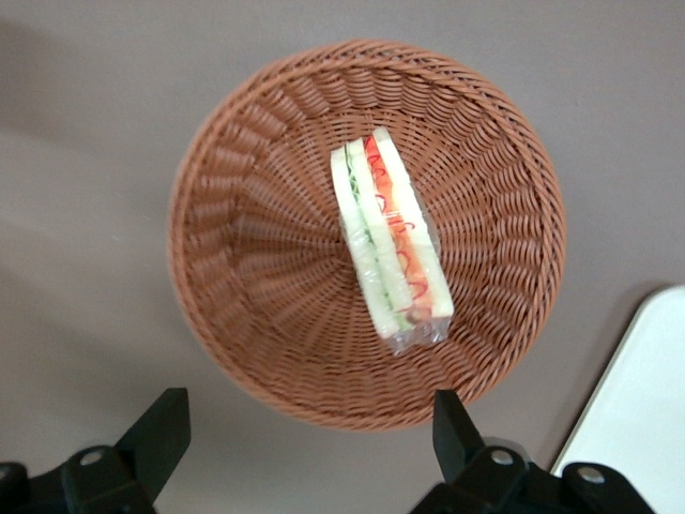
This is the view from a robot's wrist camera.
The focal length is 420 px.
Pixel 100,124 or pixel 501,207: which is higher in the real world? pixel 501,207
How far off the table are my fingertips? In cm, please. 20.8
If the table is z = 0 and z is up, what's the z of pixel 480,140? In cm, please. 3.4
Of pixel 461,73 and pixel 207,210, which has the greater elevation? pixel 461,73
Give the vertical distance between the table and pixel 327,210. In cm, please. 1.5
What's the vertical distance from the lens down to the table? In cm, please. 35.4
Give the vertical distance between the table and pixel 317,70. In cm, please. 5.5
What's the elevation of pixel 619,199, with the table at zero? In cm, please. 0.0
